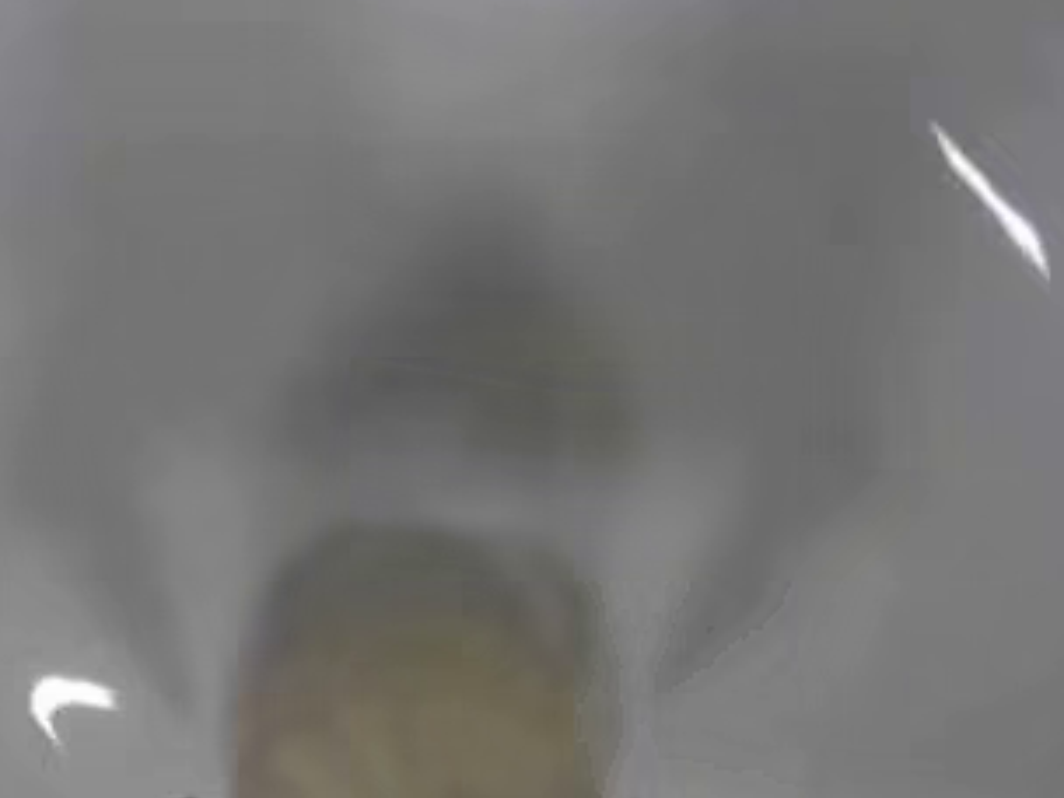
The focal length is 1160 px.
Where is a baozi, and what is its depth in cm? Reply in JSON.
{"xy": [414, 722], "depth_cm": 26.3}
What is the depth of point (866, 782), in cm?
26.9
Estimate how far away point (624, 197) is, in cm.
25.5
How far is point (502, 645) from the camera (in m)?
0.26
